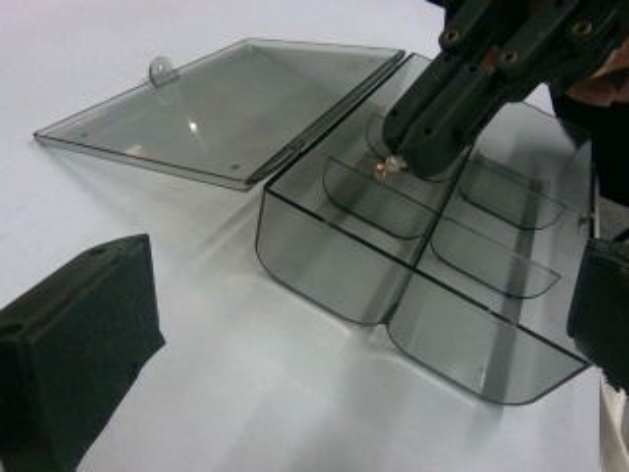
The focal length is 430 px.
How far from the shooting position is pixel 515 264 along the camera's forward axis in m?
0.192

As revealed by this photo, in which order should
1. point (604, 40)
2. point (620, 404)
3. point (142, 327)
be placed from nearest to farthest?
point (142, 327) → point (604, 40) → point (620, 404)

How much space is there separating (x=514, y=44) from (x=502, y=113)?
14.0cm

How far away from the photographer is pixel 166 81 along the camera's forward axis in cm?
26.7

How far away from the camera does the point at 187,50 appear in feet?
0.985

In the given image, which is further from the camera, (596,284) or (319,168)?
(319,168)

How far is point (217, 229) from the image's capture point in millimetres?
194

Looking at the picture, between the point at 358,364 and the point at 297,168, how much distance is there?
81 millimetres

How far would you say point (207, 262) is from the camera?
0.180m

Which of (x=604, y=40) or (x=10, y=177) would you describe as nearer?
(x=604, y=40)

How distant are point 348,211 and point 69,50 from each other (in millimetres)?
204

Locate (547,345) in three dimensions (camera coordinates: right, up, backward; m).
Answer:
(0.073, -0.034, -0.132)

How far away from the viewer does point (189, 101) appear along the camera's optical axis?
0.258 metres

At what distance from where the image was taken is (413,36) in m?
0.423

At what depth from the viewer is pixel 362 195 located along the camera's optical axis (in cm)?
23.0

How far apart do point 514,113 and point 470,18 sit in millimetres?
132

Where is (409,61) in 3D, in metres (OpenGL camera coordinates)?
(0.060, 0.109, -0.267)

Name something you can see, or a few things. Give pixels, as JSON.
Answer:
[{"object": "clear divided box", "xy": [319, 256]}]
